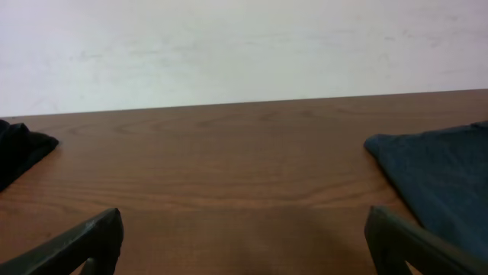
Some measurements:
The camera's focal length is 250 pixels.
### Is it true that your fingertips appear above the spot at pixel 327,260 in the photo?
Yes.

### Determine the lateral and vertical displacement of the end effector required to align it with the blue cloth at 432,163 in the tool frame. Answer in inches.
Move 10.1 in right and 3.9 in down.

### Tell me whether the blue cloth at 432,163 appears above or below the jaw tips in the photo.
The blue cloth at 432,163 appears above the jaw tips in the photo.

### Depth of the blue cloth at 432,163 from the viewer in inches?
13.0 in, roughly.

